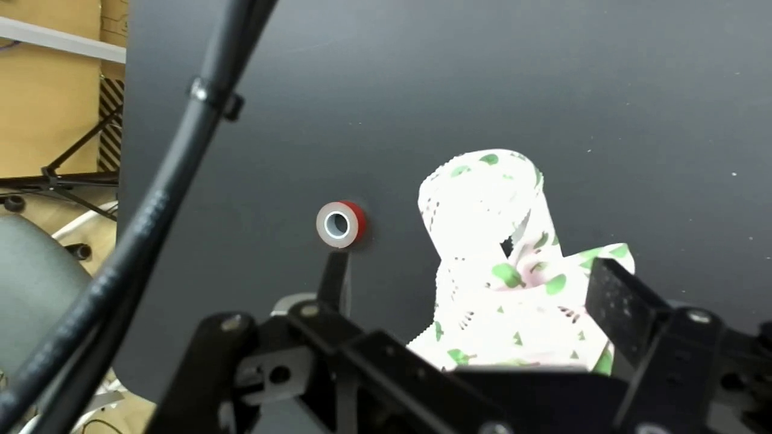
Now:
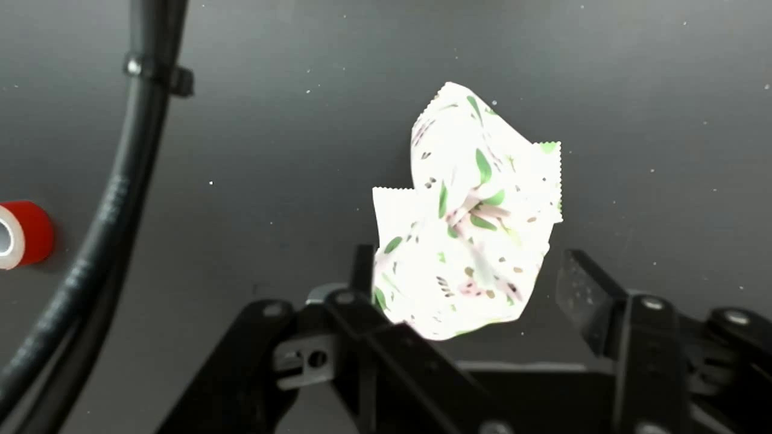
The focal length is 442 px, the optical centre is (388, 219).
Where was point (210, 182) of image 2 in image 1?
hidden
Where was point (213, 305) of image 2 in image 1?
hidden
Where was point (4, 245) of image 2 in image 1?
[339, 228]
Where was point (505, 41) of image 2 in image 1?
[751, 131]
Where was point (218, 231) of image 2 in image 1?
hidden
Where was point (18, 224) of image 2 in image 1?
[355, 215]
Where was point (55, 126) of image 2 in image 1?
[385, 151]
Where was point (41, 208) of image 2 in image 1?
[361, 205]
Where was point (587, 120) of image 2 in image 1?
out of view
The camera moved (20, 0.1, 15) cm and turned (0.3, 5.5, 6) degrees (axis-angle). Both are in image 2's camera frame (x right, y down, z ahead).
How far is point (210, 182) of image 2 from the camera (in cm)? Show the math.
Match in image 1: hidden, so can't triangulate
Depth: about 32.4 cm
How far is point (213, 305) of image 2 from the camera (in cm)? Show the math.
Match in image 1: hidden, so can't triangulate
Depth: about 34.4 cm
